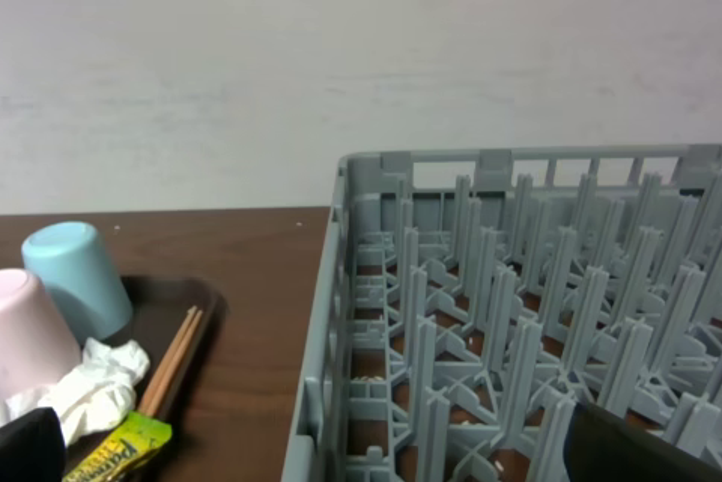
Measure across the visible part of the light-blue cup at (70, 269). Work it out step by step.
Real span ~ 9.9 cm
Endpoints: (49, 227), (105, 337)
Apparent span = sqrt((105 - 49)**2 + (337 - 227)**2) = 123 px
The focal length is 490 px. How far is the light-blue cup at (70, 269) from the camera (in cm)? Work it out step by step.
Depth = focal length * real span / apparent span = 490 * 9.9 / 123 = 39.4 cm
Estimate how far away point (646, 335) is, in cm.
25.8
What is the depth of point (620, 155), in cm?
44.8
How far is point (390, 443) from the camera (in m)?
0.277
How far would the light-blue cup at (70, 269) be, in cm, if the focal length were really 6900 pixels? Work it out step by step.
Depth = focal length * real span / apparent span = 6900 * 9.9 / 123 = 555.4 cm
